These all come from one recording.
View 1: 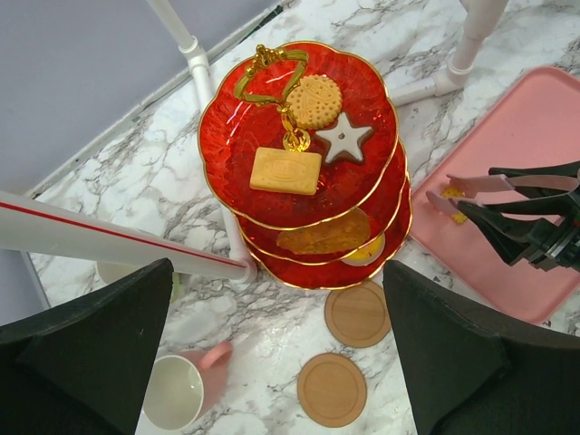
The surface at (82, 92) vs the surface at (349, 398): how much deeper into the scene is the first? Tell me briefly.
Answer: I'd say 98 millimeters.
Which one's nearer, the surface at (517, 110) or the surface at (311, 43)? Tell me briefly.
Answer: The surface at (311, 43), it seems.
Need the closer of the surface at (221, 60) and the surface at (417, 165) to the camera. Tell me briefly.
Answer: Closer: the surface at (417, 165)
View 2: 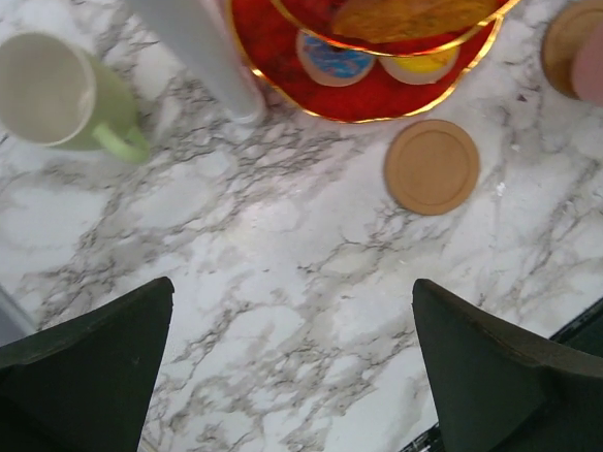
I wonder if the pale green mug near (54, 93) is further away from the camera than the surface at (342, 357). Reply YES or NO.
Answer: NO.
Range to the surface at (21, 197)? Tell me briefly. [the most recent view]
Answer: The camera is 405 millimeters from the surface at (21, 197).
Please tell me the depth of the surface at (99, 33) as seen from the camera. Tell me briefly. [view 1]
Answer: It's roughly 491 millimeters from the lens.
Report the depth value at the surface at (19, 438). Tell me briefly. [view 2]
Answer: About 72 millimeters.
